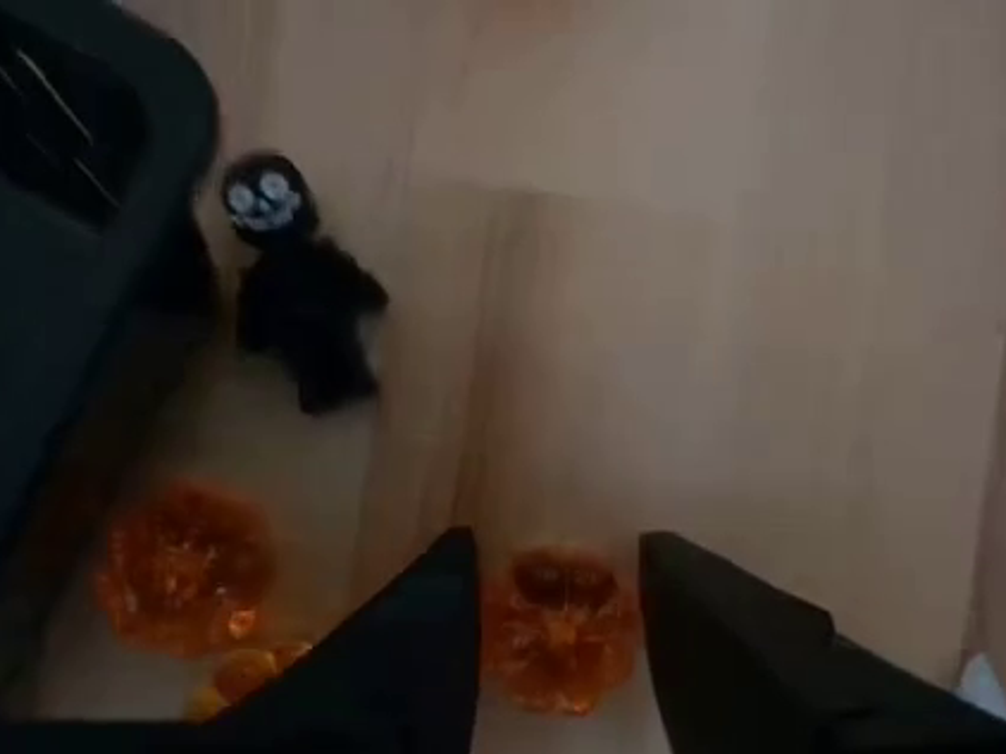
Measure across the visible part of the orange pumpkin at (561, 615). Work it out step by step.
Actual size ~ 2.4 cm
Edge pixels: (561, 547), (561, 714)
Size in pixels = 714 - 547 = 167 px
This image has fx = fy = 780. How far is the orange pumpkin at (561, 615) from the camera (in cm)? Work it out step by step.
Depth = focal length * actual size / size in pixels = 780 * 2.4 / 167 = 11.2 cm
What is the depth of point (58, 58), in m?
0.061
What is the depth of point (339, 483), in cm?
11.2
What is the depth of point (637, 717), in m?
0.114
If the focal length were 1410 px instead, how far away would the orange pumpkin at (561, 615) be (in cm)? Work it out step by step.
Depth = focal length * actual size / size in pixels = 1410 * 2.4 / 167 = 20.3 cm
